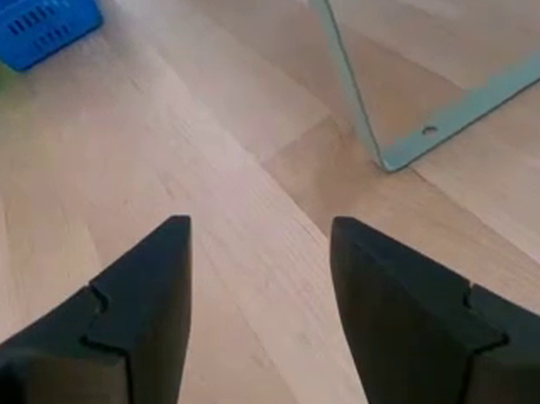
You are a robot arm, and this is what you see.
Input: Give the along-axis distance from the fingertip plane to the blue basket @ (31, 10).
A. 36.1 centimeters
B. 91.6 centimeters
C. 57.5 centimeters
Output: A
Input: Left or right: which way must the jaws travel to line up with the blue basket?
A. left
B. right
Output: A
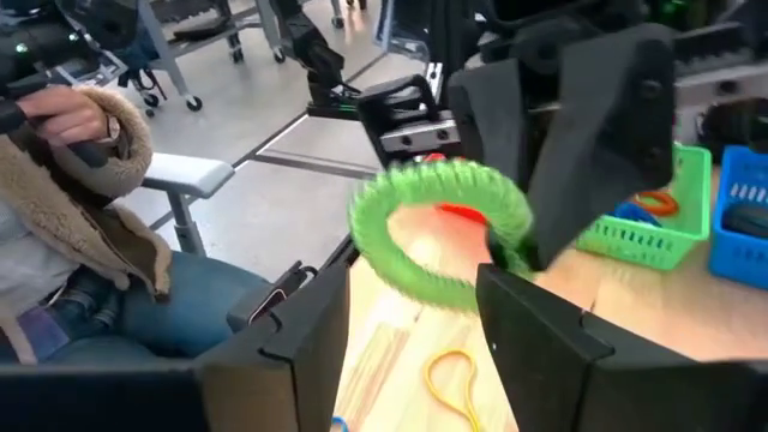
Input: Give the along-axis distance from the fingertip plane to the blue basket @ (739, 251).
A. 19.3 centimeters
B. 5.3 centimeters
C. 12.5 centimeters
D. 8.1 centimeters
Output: A
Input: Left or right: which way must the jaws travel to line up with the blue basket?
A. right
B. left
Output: A
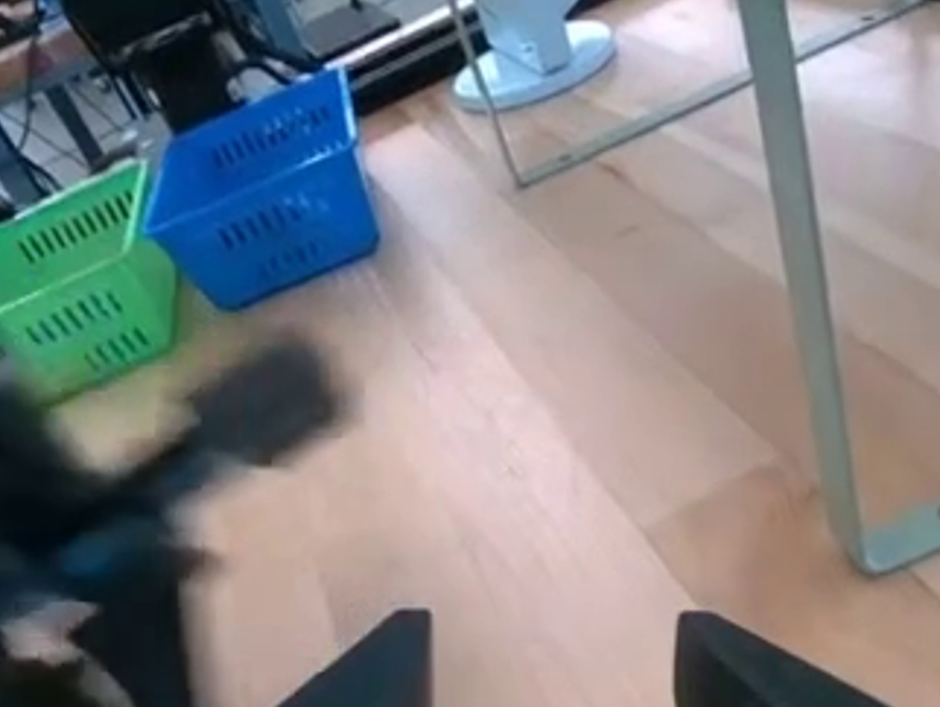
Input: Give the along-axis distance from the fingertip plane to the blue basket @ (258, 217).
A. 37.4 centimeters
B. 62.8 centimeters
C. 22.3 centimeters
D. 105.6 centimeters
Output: A
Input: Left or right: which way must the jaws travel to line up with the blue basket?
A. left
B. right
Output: A
